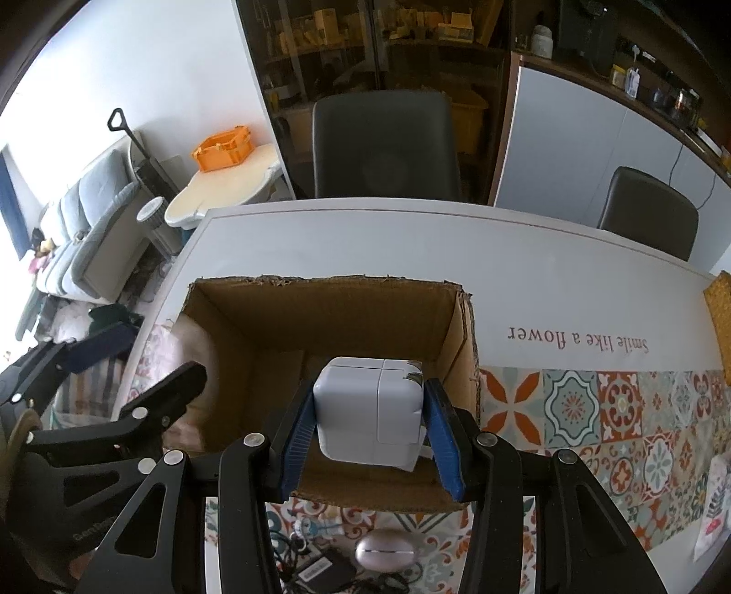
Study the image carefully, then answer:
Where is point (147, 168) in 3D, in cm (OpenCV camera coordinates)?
(-129.6, -85.0, 108.9)

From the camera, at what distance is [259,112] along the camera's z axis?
1065 millimetres

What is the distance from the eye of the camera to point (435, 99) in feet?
1.81

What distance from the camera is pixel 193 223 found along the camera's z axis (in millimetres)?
1020

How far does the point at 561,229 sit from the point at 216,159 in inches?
57.16

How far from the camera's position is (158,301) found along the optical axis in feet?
1.38

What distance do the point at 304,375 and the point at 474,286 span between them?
0.25 m

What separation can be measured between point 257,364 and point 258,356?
10mm

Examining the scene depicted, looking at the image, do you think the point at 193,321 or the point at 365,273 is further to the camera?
the point at 365,273

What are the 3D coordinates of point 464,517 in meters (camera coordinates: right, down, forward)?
(0.099, 0.213, 0.226)

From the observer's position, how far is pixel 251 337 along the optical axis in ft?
1.01

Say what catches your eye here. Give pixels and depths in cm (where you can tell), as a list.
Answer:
- white power adapter (370, 411): 10.2 cm
- patterned tile cloth (594, 411): 25.7 cm
- open cardboard box (329, 315): 24.3 cm
- mauve oval case (389, 553): 19.5 cm
- black adapter (320, 571)

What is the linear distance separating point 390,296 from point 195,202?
1256 mm

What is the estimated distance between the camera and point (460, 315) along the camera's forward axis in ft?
0.62

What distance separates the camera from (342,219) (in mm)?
463

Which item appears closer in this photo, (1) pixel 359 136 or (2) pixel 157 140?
(1) pixel 359 136

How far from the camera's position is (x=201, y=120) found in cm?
107.8

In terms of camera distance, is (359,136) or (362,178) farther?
(362,178)
